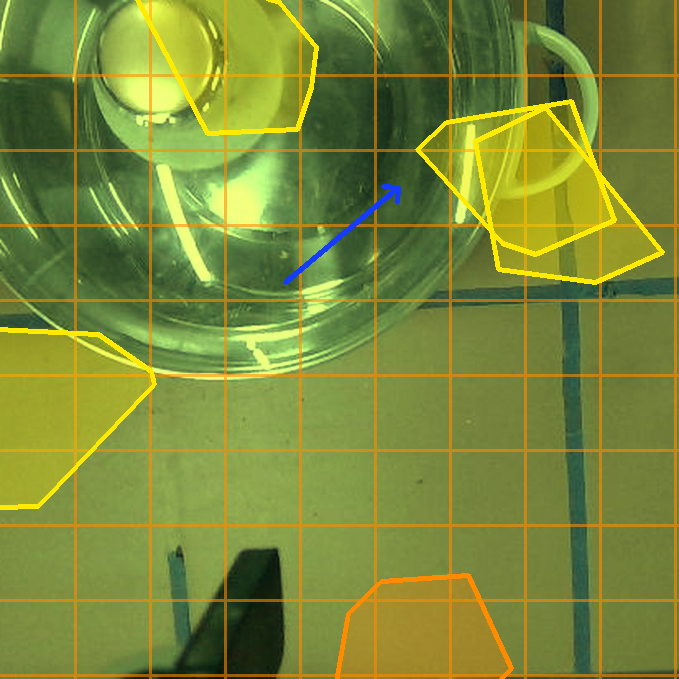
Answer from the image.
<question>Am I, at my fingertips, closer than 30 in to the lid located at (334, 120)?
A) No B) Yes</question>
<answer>B) Yes</answer>
